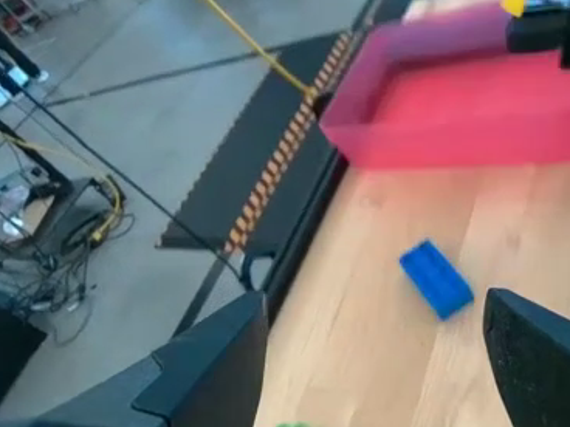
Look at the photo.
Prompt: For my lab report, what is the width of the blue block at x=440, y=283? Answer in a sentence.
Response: For the blue block at x=440, y=283, the width is 3.3 cm.

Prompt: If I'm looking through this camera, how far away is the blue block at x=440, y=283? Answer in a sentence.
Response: The photo places the blue block at x=440, y=283 at a depth of 39.1 cm.

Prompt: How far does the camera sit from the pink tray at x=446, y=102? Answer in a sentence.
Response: The pink tray at x=446, y=102 lies at roughly 55.4 cm from the camera.

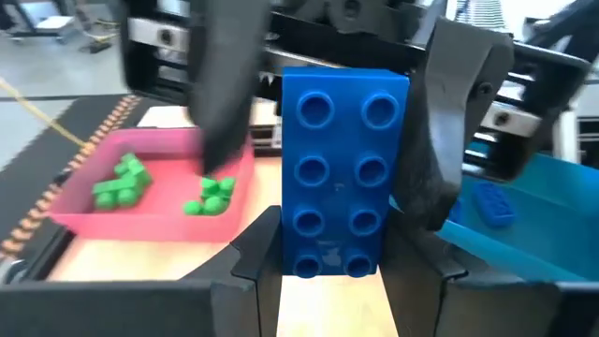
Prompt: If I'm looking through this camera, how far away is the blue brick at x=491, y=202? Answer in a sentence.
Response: The photo places the blue brick at x=491, y=202 at a depth of 41.6 cm.

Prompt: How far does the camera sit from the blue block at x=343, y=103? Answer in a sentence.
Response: The blue block at x=343, y=103 lies at roughly 7.9 cm from the camera.

